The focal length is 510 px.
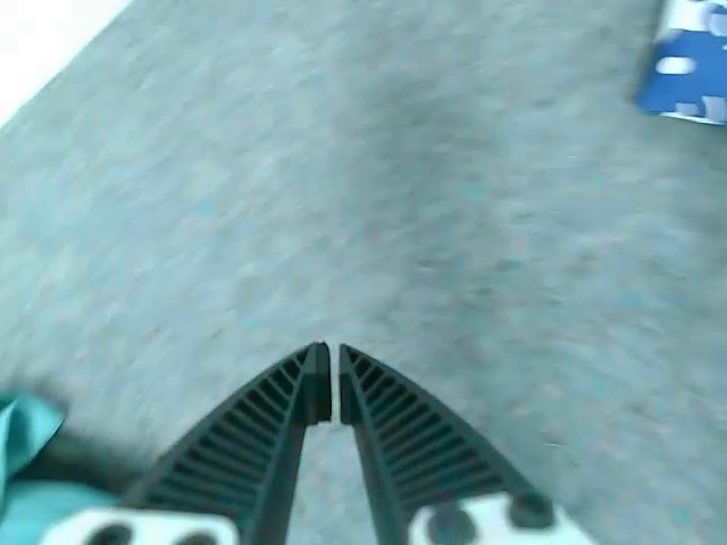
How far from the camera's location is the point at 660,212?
28.5cm

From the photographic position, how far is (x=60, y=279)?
34.2 centimetres

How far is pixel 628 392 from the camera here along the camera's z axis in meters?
0.278

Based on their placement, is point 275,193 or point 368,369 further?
point 275,193

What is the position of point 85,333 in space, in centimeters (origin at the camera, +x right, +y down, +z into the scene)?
(-18.0, 3.8, 33.5)

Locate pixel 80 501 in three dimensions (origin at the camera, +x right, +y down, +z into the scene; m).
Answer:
(-0.152, 0.122, 0.277)

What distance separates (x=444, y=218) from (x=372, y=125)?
0.074 meters

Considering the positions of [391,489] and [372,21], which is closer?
[391,489]

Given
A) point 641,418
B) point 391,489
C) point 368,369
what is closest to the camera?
point 391,489

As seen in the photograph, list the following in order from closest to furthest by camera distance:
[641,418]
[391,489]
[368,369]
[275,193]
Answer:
1. [391,489]
2. [368,369]
3. [641,418]
4. [275,193]

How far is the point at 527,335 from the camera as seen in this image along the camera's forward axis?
29.0 centimetres

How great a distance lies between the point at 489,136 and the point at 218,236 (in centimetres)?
17.8

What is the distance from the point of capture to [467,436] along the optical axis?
9.2 centimetres

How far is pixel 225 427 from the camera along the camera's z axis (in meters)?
0.097

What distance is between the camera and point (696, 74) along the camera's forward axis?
266 millimetres

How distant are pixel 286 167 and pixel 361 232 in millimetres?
64

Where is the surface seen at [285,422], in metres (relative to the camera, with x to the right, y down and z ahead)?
(-0.015, 0.029, 0.102)

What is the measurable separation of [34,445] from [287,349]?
0.165m

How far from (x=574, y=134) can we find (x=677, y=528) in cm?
22.0

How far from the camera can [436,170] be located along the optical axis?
0.308m

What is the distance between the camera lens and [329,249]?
1.031ft

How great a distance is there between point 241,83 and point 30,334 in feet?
0.712
